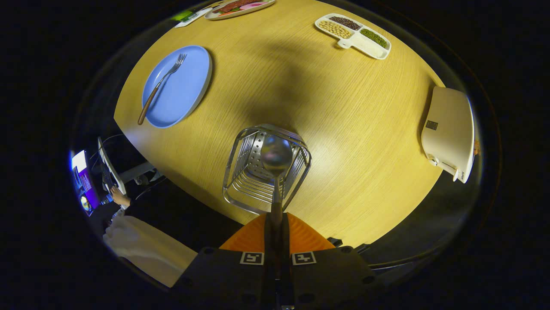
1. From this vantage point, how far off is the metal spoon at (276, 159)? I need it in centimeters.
18.1cm
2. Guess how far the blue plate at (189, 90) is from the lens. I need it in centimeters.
19.1cm
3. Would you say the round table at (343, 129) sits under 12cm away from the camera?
no
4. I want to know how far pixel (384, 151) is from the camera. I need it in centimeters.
21.0cm
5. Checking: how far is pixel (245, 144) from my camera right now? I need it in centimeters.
20.4cm
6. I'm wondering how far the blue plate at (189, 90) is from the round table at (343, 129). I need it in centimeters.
28.8cm
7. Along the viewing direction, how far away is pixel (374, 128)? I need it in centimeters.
20.0cm
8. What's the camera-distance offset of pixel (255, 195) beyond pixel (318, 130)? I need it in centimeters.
4.1cm
